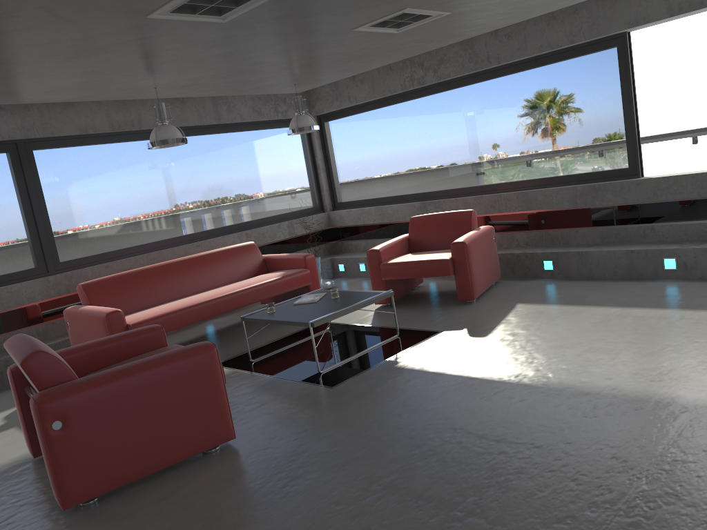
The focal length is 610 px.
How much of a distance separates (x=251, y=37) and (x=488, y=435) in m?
3.27

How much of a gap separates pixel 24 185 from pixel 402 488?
560 cm

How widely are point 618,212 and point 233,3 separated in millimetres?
4670

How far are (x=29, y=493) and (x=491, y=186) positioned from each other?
595 centimetres

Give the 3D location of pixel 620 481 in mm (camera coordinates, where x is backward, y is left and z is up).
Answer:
(-2729, -1189, -965)

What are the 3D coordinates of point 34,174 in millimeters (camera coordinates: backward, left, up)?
(-6680, 3484, 983)

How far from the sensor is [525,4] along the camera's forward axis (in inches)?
198

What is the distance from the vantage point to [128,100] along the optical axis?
7350mm

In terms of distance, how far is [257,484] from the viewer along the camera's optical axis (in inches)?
128

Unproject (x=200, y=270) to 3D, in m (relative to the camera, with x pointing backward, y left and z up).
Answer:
(-7.06, 1.76, -0.06)

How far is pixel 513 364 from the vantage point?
4.38m

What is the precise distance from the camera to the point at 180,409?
3.58 m

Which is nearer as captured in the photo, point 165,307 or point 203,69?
point 203,69

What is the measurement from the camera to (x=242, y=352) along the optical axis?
5922mm

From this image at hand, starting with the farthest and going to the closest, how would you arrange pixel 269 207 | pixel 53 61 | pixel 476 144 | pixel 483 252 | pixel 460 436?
1. pixel 269 207
2. pixel 476 144
3. pixel 483 252
4. pixel 53 61
5. pixel 460 436

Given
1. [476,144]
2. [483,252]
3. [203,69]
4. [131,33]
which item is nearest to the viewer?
[131,33]

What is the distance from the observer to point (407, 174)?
8646 mm

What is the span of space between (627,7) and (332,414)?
4957 millimetres

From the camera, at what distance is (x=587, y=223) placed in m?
6.82

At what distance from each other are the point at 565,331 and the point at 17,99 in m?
5.08

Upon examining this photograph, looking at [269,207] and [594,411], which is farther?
[269,207]

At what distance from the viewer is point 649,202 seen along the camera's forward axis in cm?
633

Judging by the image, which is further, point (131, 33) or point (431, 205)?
point (431, 205)
